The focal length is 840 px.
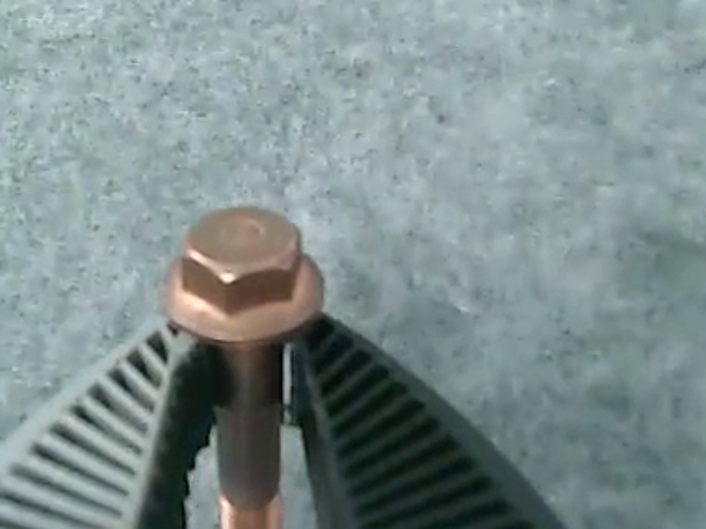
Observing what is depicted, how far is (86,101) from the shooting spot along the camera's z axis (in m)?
0.212

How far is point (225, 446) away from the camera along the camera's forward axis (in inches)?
5.05

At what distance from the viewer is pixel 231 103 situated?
209 mm

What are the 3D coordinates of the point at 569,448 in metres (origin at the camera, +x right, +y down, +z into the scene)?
(0.043, 0.036, 0.170)

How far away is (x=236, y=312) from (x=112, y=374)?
0.018 metres

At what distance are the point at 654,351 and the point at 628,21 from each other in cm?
8.8

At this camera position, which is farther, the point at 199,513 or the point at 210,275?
the point at 199,513

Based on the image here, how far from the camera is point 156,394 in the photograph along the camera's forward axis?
106 mm

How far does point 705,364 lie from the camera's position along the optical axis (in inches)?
6.95

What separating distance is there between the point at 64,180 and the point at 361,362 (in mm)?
120

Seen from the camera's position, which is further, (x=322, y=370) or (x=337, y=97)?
(x=337, y=97)

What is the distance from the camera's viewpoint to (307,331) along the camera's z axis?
4.52 inches

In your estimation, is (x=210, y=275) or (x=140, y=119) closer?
(x=210, y=275)

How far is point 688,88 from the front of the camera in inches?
8.05

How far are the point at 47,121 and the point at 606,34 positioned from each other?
14.3cm

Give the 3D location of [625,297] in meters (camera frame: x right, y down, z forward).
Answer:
(0.058, 0.007, 0.183)

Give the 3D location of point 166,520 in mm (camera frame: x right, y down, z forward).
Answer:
(-21, 29, 96)

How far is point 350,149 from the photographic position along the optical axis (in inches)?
7.93

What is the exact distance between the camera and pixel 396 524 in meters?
0.090

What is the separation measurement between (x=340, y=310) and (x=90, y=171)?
7.3 centimetres

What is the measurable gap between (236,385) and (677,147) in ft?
0.424
